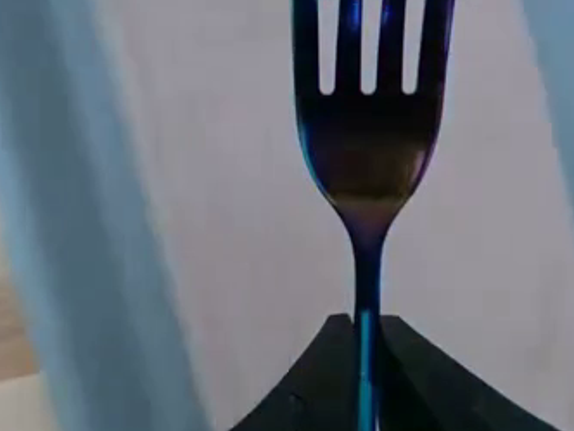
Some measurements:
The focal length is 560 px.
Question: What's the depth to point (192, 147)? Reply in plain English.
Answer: The photo places point (192, 147) at a depth of 189 millimetres.

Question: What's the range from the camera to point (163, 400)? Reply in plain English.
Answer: In camera coordinates, point (163, 400) has a depth of 194 millimetres.

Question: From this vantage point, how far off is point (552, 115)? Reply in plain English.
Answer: Along the camera's viewing axis, point (552, 115) is 196 millimetres out.

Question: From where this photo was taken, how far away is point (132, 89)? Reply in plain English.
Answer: Seen from the camera, point (132, 89) lies at a depth of 184 millimetres.

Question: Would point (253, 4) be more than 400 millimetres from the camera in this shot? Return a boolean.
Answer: false

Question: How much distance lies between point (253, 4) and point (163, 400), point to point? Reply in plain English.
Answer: The straight-line distance between point (253, 4) and point (163, 400) is 139 millimetres.

